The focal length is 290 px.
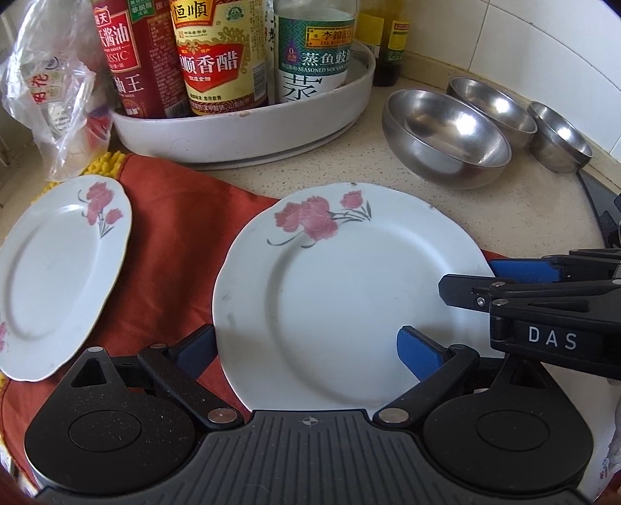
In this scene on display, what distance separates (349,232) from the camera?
0.625 feet

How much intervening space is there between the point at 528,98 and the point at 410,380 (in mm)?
465

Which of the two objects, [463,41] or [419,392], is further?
[463,41]

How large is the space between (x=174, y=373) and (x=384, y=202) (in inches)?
6.70

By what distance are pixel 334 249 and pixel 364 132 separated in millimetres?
151

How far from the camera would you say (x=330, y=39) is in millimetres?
158

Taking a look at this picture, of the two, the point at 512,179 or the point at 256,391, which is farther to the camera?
the point at 512,179

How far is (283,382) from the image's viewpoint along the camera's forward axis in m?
0.137

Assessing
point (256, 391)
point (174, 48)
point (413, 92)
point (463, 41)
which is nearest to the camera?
point (256, 391)

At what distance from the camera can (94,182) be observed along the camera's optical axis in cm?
18.8

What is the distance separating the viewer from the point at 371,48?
28.2cm

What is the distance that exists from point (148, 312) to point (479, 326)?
199 mm

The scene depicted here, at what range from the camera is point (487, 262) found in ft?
0.618

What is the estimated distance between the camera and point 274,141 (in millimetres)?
212

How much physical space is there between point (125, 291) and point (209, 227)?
0.070 m

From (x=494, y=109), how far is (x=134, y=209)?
0.394 m

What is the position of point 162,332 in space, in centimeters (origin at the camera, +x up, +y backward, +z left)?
(-4.0, -15.0, 8.5)

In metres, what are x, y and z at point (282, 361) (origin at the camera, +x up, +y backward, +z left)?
(-0.051, -0.144, 0.014)

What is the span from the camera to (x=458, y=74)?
0.320 m

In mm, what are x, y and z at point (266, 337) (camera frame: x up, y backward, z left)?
(-39, -149, 23)

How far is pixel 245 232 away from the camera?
177 millimetres

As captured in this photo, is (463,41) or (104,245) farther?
(463,41)

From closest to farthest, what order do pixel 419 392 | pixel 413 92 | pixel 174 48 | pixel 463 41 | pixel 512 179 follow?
pixel 419 392 → pixel 174 48 → pixel 413 92 → pixel 512 179 → pixel 463 41
